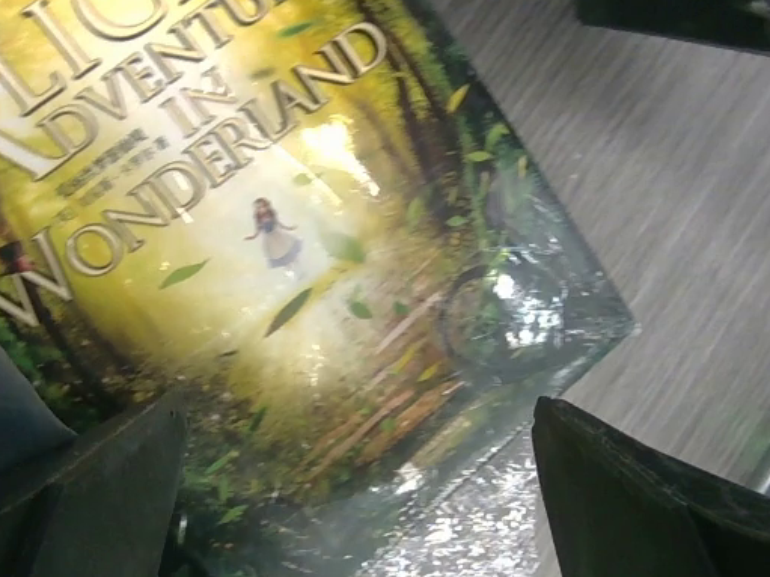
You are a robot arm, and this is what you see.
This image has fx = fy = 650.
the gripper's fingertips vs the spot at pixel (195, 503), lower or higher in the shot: higher
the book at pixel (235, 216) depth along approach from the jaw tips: 42 mm
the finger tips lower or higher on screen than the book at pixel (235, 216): lower
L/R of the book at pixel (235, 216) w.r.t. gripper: left
